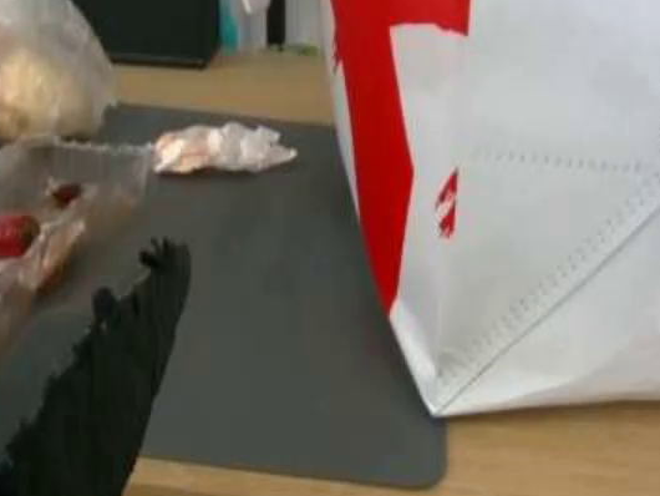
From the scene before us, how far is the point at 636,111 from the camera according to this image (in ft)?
0.790

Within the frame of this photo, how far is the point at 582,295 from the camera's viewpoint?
0.859 ft

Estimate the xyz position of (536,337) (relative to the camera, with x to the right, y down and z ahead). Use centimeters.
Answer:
(9.4, 3.1, 26.8)

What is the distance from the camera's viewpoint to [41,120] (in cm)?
51.6

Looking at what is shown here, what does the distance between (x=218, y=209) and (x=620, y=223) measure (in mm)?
282

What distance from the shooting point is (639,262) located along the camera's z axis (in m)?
0.256

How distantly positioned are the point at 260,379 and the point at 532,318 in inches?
5.31

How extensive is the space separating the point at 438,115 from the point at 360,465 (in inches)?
4.67

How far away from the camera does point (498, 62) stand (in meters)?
0.241

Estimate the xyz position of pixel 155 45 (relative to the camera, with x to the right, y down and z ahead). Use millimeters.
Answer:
(-218, -191, 791)

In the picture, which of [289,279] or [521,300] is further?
[289,279]

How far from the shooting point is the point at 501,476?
0.857ft

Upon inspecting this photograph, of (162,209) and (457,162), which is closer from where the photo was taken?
(457,162)

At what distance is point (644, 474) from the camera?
26.0 centimetres

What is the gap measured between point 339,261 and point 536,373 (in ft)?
0.522

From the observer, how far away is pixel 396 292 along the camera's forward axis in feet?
0.937

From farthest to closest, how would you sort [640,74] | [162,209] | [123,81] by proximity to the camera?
1. [123,81]
2. [162,209]
3. [640,74]

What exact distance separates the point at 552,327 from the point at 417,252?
0.220ft

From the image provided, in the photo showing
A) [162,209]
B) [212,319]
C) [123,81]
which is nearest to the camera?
[212,319]

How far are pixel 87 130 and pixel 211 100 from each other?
5.60 inches

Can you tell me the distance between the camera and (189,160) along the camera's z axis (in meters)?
0.489

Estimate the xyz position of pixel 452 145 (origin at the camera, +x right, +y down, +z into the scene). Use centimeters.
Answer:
(5.2, -3.2, 25.0)
